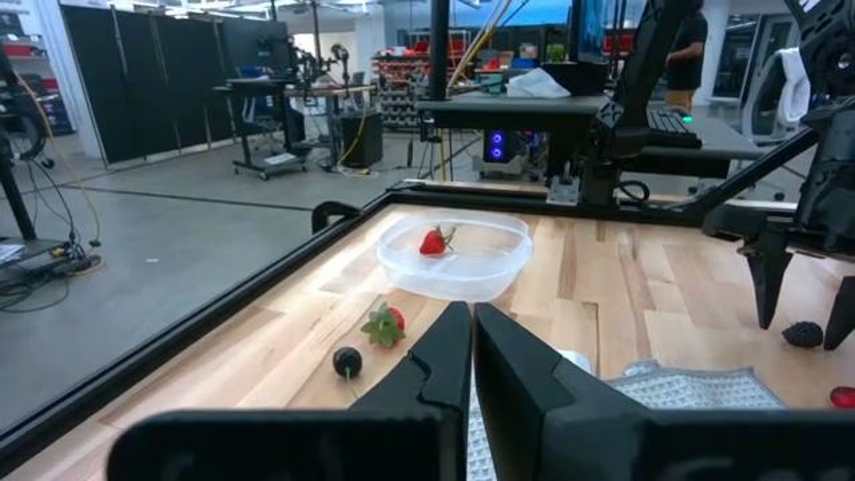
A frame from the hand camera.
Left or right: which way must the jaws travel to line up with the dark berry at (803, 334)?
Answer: Right
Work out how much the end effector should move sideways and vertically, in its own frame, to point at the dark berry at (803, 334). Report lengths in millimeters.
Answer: Right: 328 millimeters / down: 154 millimeters
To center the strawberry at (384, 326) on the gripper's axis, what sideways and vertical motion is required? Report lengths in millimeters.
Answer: Left: 55 millimeters / down: 151 millimeters
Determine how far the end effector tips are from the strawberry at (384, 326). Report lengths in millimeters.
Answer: 299 millimeters
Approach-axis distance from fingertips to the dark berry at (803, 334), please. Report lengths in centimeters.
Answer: 24.3 centimeters
